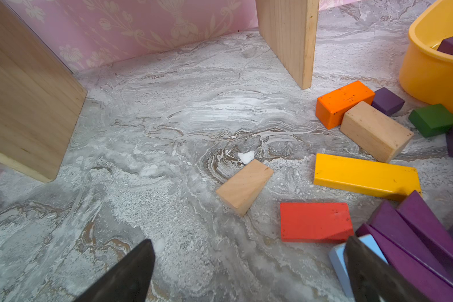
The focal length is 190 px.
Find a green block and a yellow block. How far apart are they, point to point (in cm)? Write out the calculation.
Green block: pixel (433, 120), depth ≈ 20.9 cm
Yellow block: pixel (379, 179), depth ≈ 18.2 cm
Gap across the image ≈ 9.4 cm
Depth gap = 20.9 - 18.2 = 2.7 cm
Total distance = √(gap across the image² + depth gap²) = √(9.4² + 2.7²) = 9.8 cm
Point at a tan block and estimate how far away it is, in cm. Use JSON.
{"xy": [371, 129], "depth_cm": 19.8}
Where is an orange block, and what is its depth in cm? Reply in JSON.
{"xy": [337, 101], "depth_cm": 22.8}
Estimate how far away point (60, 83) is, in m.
0.333
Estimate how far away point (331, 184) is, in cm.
19.3
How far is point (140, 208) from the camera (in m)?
0.223
